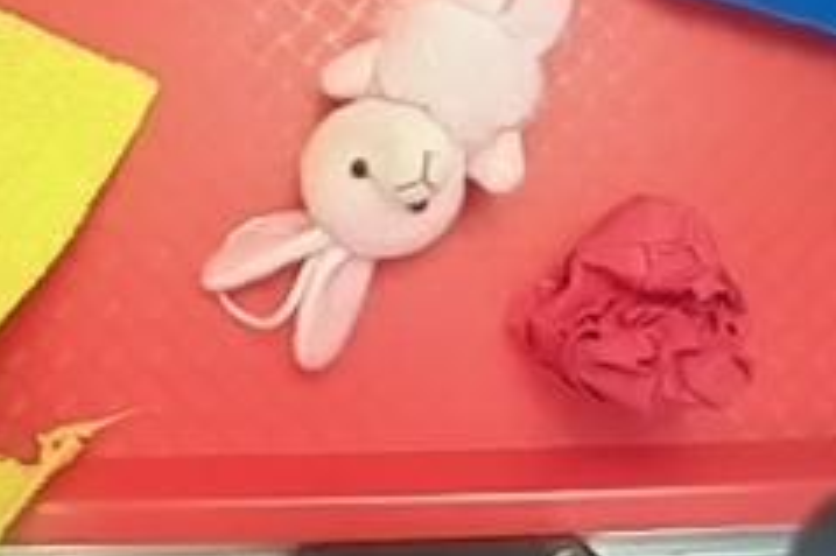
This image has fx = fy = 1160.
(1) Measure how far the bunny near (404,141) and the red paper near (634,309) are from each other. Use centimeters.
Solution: 6.3 centimeters.
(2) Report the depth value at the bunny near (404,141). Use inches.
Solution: 9.9 inches.
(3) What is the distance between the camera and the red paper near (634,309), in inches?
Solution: 10.0 inches.
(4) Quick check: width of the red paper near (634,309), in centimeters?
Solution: 4.7 centimeters.
